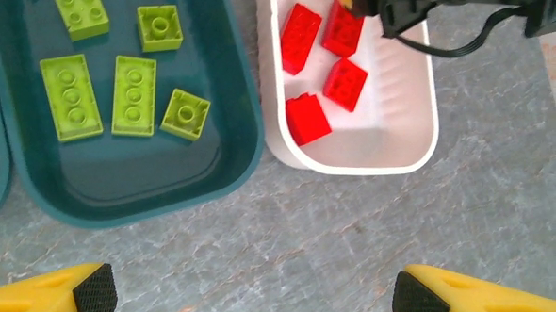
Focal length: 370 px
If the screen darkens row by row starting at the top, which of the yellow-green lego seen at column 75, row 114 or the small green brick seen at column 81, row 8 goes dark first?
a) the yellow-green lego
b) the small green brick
b)
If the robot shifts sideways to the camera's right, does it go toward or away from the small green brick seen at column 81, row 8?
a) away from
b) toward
a)
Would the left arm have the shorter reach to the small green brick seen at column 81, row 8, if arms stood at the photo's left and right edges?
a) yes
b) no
a)
